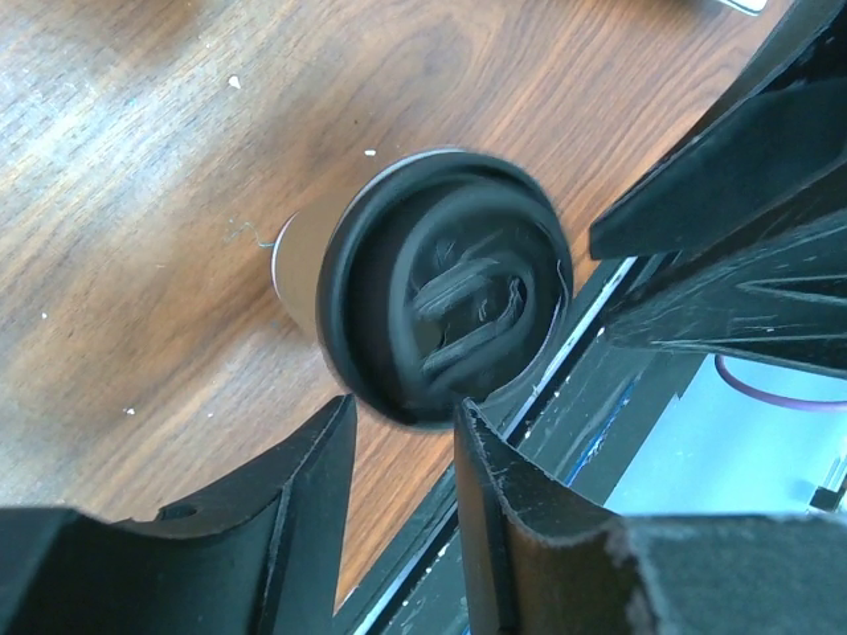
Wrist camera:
For the fingertips to be even with the lid near (444,283), the arm must advance 1.0 inches.
With the gripper as reference, the lid near (444,283) sits to the right.
